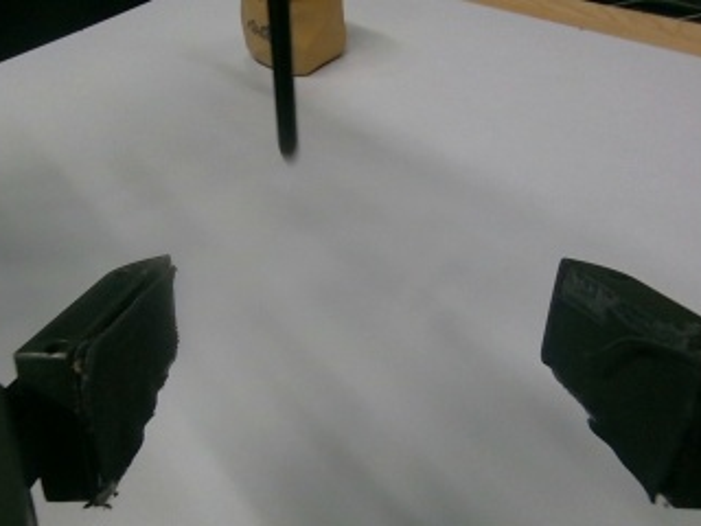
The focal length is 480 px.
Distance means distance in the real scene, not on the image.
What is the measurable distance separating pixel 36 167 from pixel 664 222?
38.6 centimetres

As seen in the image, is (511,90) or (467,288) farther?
(511,90)

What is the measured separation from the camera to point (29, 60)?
42.9 centimetres

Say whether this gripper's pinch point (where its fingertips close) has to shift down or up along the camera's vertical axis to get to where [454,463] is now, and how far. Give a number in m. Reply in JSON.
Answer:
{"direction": "down", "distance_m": 0.067}

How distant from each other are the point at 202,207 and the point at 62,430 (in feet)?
0.752

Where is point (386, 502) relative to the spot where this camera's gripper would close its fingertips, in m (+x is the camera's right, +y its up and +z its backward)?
(0.013, -0.079, -0.058)

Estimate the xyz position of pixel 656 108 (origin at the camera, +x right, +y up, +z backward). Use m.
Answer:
(0.191, 0.097, -0.313)

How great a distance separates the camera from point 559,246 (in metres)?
0.243

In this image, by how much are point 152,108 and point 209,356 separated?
0.766ft

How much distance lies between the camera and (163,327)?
0.279ft

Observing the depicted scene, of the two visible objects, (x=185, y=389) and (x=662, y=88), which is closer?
(x=185, y=389)

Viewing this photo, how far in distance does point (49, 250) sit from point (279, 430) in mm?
180

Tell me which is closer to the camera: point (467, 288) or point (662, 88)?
point (467, 288)

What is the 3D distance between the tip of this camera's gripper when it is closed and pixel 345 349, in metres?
0.104

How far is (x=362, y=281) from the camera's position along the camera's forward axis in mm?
236

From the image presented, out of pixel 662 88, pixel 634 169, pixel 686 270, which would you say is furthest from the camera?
pixel 662 88

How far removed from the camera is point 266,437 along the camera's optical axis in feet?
0.616

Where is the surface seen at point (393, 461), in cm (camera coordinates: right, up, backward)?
(1.6, -7.4, -18.0)

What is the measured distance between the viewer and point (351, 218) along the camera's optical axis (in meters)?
0.265

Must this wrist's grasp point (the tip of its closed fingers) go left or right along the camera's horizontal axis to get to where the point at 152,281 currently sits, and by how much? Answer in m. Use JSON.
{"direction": "left", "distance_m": 0.035}

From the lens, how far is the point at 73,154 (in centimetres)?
32.4

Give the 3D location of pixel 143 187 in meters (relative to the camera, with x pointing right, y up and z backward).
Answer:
(-0.133, 0.048, -0.295)

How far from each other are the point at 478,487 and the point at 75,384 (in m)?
0.153

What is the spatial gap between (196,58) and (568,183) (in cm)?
31.8

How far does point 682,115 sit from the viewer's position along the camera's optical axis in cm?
30.6

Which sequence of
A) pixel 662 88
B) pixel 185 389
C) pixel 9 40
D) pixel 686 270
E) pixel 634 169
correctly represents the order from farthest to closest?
pixel 9 40, pixel 662 88, pixel 634 169, pixel 686 270, pixel 185 389

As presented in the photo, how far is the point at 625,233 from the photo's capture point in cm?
24.6
